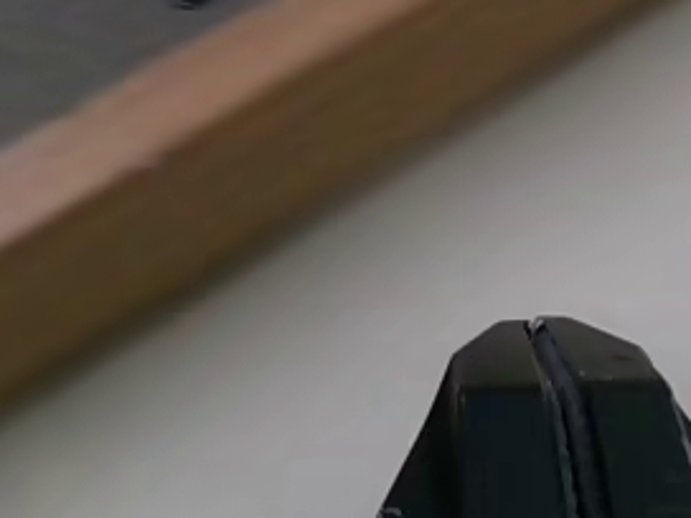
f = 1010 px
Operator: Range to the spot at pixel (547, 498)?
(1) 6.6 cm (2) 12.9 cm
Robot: (1) 6.6 cm
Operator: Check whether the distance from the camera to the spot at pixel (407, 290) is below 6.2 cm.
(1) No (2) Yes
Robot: (1) No
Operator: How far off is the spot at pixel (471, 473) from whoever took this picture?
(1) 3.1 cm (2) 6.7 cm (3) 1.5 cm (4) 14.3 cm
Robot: (2) 6.7 cm
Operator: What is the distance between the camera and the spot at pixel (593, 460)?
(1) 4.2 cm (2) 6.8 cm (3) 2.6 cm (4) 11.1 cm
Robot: (2) 6.8 cm
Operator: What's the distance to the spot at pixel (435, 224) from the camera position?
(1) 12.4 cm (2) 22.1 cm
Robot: (1) 12.4 cm
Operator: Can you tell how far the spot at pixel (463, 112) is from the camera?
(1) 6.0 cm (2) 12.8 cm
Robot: (2) 12.8 cm
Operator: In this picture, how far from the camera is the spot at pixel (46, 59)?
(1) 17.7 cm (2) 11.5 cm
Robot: (2) 11.5 cm
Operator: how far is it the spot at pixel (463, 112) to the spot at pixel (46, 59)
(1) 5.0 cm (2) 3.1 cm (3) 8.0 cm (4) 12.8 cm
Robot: (1) 5.0 cm
